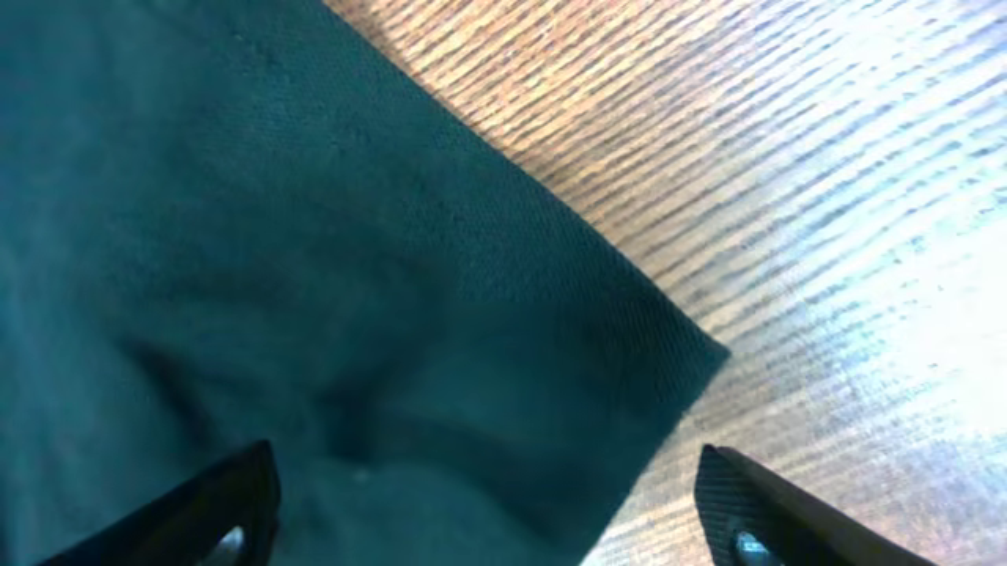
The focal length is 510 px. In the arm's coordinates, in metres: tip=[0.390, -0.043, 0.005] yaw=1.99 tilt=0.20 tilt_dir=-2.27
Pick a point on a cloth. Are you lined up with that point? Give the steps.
Cloth: at (299, 277)
Going straight down, the gripper lands at: (504, 427)
Offset right in the picture ≈ -0.044 m
Offset up in the picture ≈ 0.031 m
Picture right, in the arm's axes = (cos(yaw), sin(yaw)) = (cos(1.99), sin(1.99)) = (-0.407, 0.913)
Picture up, in the arm's axes = (-sin(yaw), cos(yaw)) = (-0.913, -0.407)
Move = offset right × picture right + offset up × picture up = -0.044 × (-0.407, 0.913) + 0.031 × (-0.913, -0.407) = (-0.010, -0.053) m
Goal = tip + move = (0.390, -0.043) + (-0.010, -0.053) = (0.380, -0.096) m
Length of the move = √((-0.010)² + (-0.053)²) = 0.054 m
Lined up (within 0.02 m)? 0.054 ≥ 0.02, so no
